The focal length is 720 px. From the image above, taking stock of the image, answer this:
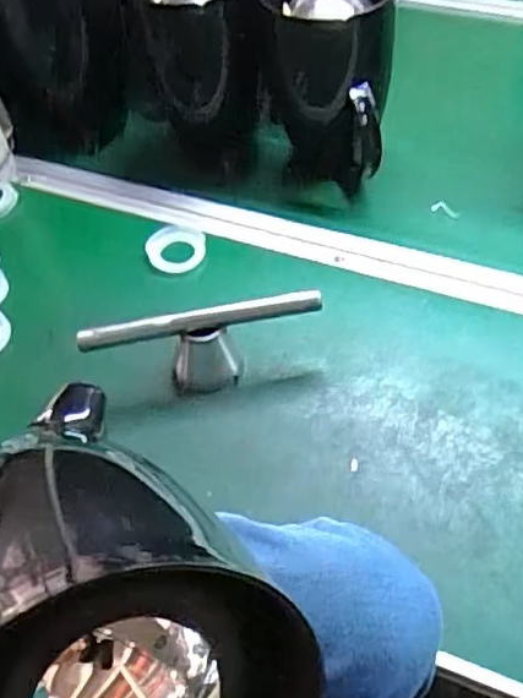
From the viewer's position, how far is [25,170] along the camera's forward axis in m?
0.866

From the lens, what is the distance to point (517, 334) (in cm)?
64.2

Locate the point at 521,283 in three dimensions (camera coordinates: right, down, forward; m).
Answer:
(0.247, -0.061, 0.673)

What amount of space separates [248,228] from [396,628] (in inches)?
19.44

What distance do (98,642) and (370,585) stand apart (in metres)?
0.165

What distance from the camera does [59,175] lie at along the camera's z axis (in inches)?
33.56

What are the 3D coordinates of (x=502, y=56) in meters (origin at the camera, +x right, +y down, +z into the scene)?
(0.309, -0.368, 0.928)

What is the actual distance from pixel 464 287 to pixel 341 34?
25.5 centimetres

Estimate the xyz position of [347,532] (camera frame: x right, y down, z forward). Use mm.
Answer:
(49, 104, 395)

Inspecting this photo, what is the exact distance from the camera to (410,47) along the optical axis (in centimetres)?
96.6

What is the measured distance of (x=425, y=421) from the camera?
58.7cm

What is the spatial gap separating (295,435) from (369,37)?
0.366 metres

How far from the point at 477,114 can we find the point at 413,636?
2.445 ft

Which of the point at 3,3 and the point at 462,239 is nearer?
the point at 462,239

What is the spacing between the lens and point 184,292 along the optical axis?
75.6 cm

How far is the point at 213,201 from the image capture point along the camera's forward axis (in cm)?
79.1

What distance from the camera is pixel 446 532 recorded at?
51.3 centimetres

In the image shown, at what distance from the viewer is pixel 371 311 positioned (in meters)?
0.679

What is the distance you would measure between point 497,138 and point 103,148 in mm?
500
